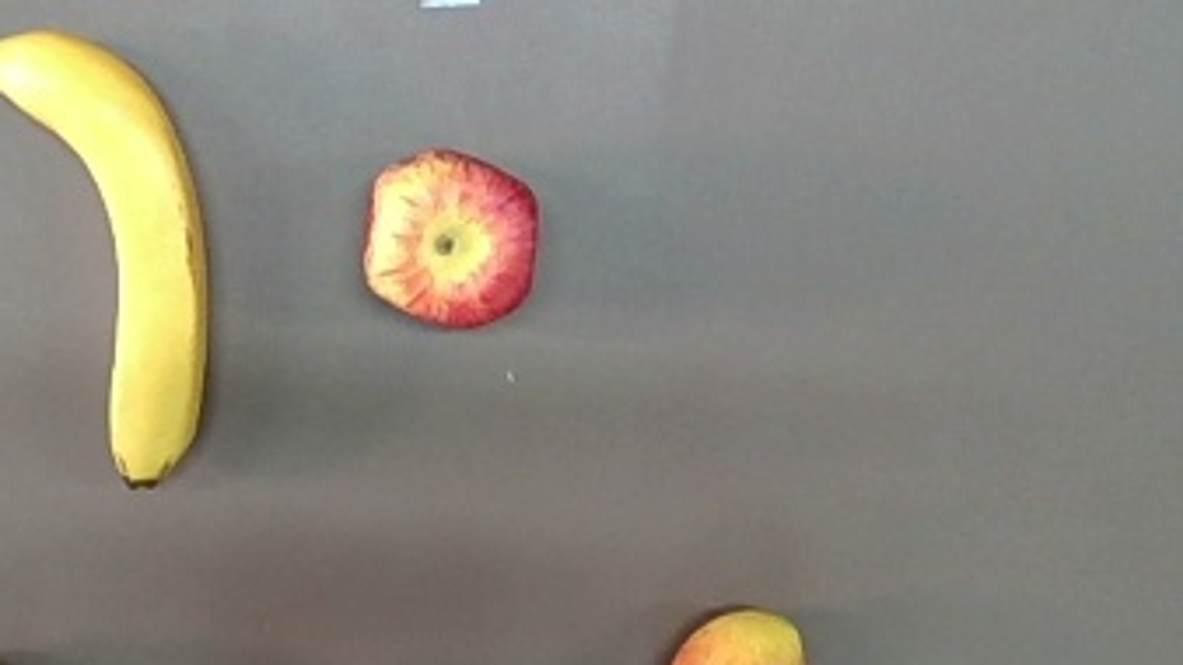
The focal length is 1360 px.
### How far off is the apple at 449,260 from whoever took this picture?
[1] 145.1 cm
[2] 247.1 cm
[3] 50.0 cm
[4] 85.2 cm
[3] 50.0 cm

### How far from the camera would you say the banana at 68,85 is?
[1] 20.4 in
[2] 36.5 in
[1] 20.4 in

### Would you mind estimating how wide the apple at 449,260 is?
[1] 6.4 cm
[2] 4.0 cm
[1] 6.4 cm

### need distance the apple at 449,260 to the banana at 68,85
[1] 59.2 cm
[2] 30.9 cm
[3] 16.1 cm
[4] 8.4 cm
[3] 16.1 cm

